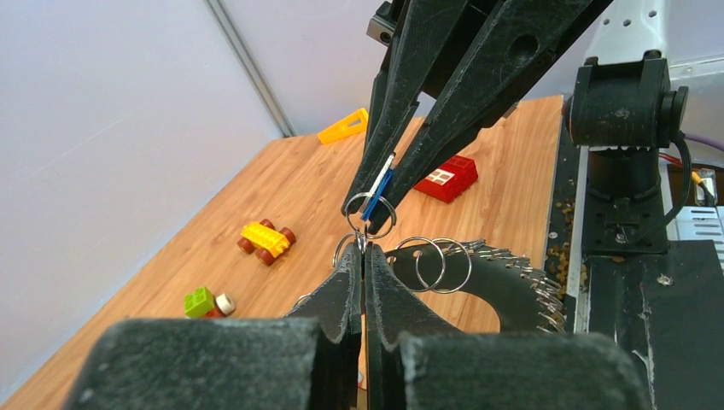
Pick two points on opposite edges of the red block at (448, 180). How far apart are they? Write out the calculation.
True span ≈ 7.4 cm
Endpoints: (430, 195), (473, 162)
Span in the image = √((473 - 430)² + (195 - 162)²) = 54 px
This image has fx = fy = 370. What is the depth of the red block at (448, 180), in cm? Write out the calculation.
Distance = focal length · true span / span in the image = 370 · 7.4 / 54 = 50.7 cm
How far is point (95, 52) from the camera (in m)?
0.65
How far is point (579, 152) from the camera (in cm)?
49.4
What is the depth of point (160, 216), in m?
0.75
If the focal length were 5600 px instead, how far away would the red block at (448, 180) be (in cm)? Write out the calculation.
Distance = focal length · true span / span in the image = 5600 · 7.4 / 54 = 767.4 cm
